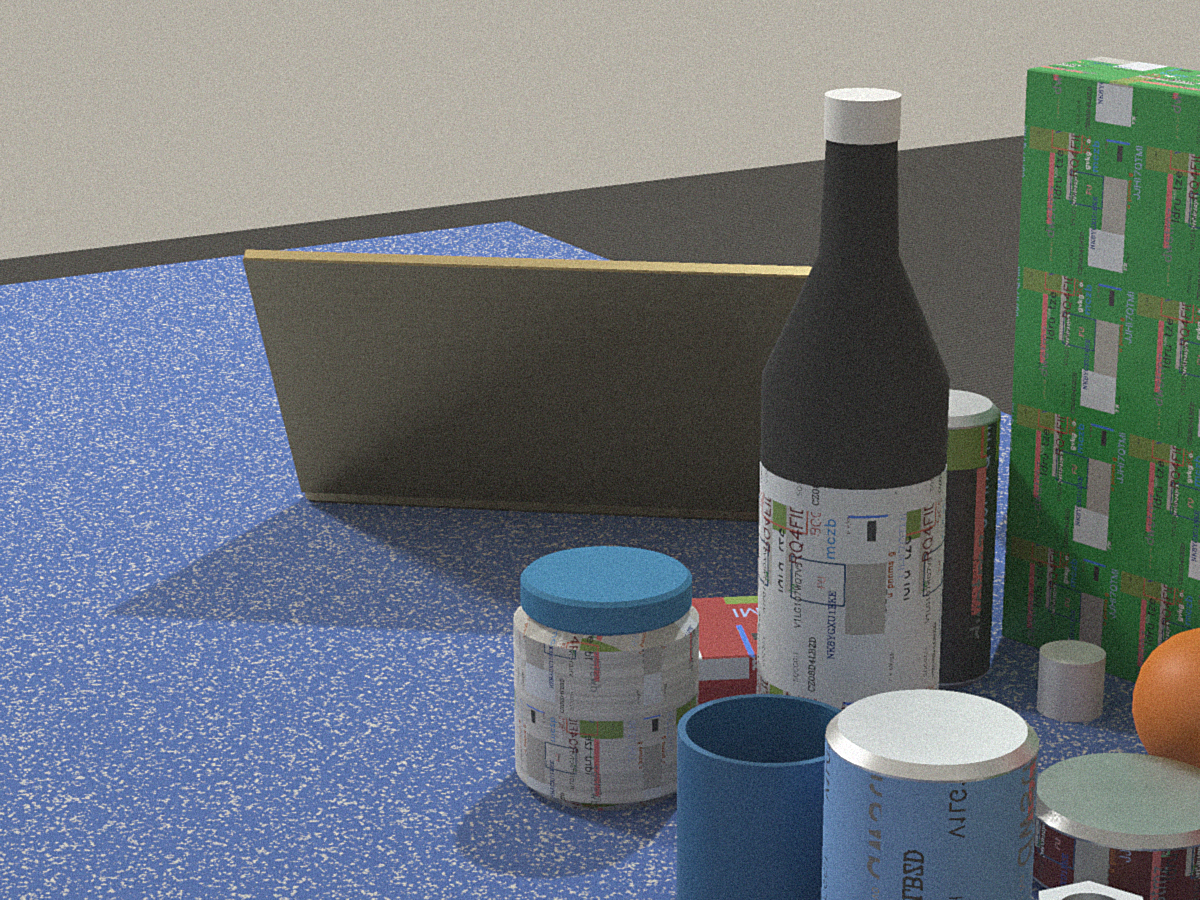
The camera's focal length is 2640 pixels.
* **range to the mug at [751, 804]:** 965 mm
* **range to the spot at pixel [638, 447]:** 1435 mm
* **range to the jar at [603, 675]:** 1087 mm
